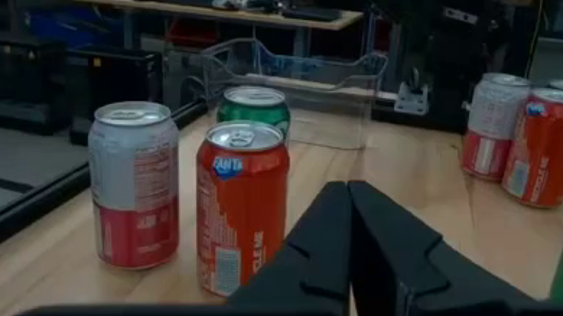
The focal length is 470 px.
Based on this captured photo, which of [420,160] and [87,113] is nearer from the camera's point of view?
[420,160]

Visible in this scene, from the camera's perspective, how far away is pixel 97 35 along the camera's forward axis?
3.395m

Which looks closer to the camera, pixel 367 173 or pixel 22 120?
pixel 367 173

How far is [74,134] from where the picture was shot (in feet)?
8.966

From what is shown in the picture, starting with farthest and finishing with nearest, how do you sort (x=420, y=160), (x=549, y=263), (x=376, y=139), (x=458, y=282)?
(x=376, y=139) > (x=420, y=160) > (x=549, y=263) > (x=458, y=282)

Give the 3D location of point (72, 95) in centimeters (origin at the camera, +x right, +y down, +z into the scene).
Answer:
(-119.6, -36.0, 270.7)

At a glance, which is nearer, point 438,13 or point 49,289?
point 49,289

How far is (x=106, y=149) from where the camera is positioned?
1.089ft

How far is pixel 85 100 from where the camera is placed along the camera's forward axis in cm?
267.0

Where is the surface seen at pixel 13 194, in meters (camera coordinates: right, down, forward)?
(-1.207, 0.159, 2.164)

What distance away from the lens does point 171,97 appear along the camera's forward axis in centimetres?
312.2

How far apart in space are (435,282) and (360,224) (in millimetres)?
23

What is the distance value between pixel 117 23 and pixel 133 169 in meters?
3.511

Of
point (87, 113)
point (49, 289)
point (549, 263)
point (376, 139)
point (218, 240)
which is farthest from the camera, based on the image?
point (87, 113)

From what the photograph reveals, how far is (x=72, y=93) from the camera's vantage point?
2.698 meters

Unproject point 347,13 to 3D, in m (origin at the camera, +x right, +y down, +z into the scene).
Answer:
(0.410, -0.897, 2.833)

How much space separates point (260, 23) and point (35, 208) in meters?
2.290

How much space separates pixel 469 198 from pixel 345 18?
7.604 ft

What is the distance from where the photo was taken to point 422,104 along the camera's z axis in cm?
76.7

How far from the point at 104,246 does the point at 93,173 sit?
0.059 m

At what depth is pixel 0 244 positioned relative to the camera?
40.1cm

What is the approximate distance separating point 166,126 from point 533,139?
0.376 m

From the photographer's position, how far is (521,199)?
20.02 inches
